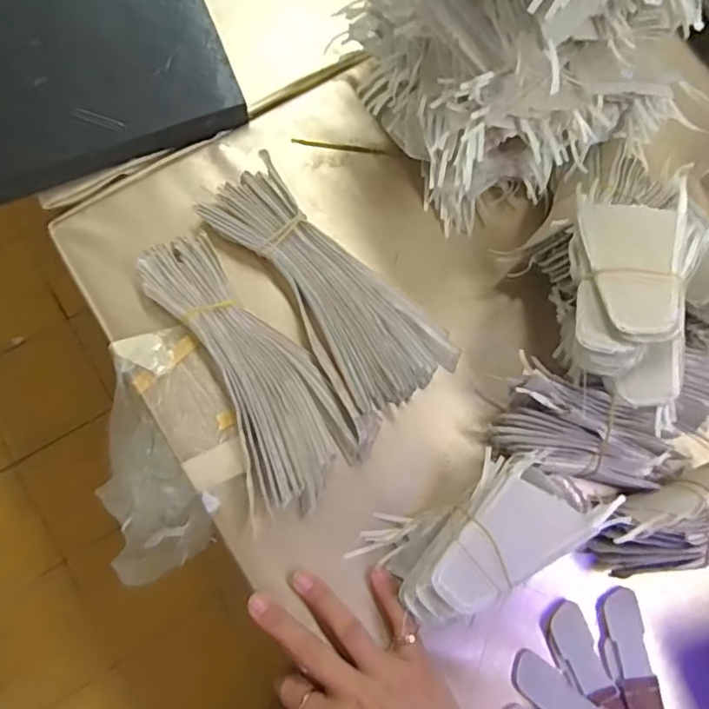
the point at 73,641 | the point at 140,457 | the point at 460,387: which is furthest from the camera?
the point at 73,641

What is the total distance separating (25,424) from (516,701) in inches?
40.62

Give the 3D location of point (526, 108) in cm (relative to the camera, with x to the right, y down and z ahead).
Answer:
(10.5, -15.0, 37.0)

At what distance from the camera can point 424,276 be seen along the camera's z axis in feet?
1.502

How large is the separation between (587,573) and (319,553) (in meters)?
0.182

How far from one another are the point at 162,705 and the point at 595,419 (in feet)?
3.308

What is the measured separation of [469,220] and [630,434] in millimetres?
190

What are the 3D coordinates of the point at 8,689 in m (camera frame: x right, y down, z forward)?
(-0.576, 0.557, 1.007)

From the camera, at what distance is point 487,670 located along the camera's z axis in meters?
0.395

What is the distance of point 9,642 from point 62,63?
0.976m

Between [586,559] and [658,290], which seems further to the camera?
[586,559]

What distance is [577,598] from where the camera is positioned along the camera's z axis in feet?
1.332

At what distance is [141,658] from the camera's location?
1.062 m

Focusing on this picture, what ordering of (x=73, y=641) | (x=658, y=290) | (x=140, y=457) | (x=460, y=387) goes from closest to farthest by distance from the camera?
(x=658, y=290) → (x=460, y=387) → (x=140, y=457) → (x=73, y=641)

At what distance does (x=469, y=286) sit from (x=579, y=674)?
0.895 feet

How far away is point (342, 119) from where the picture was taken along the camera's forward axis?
478 millimetres

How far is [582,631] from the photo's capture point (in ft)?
1.306

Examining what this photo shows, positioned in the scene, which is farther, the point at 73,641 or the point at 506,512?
the point at 73,641

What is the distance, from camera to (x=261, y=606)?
1.270 feet

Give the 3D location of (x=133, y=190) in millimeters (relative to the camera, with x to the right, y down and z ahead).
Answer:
(-168, -124, 459)

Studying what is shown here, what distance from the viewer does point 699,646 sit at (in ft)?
1.345

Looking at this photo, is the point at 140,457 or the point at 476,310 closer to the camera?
the point at 476,310

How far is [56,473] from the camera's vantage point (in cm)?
110.4
